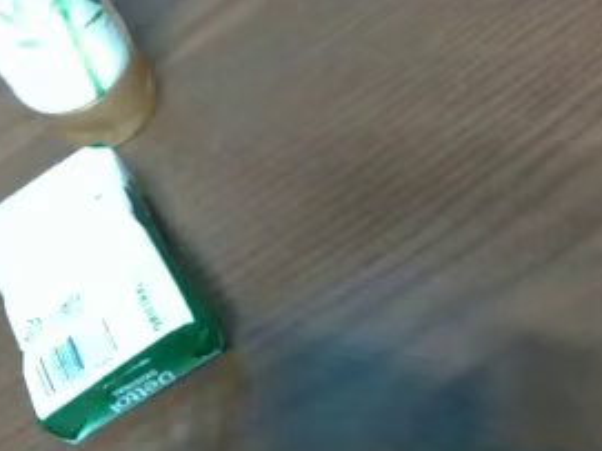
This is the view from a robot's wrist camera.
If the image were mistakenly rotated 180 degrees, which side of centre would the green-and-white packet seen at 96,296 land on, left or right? Right.
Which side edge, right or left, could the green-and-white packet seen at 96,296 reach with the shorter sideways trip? Left.
